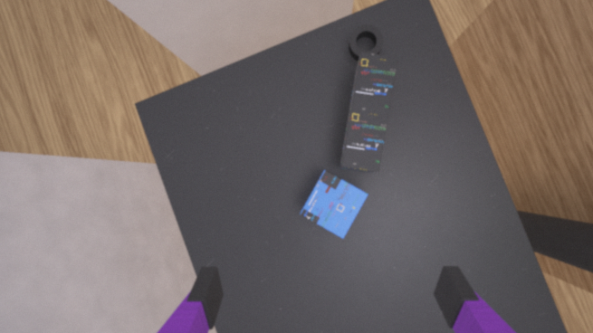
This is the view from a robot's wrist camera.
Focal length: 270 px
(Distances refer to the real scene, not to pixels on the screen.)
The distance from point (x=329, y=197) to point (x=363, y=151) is 81 mm.
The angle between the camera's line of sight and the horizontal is 83 degrees.
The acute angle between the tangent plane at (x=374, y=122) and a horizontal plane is 0 degrees.
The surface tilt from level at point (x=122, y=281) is 90 degrees.
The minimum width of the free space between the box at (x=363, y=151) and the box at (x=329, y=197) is 15 mm.
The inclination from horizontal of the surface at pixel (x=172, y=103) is 0 degrees.
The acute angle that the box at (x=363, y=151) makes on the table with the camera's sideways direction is 80 degrees.
